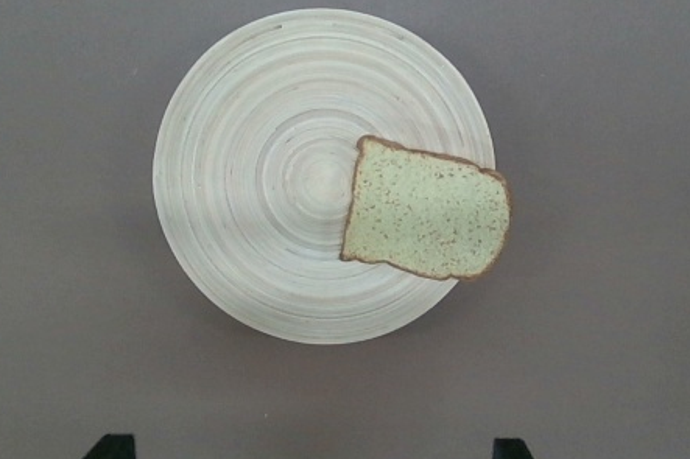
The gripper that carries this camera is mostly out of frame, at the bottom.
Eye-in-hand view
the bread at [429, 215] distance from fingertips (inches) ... 15
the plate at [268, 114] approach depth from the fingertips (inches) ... 15
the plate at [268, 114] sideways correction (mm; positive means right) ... -68
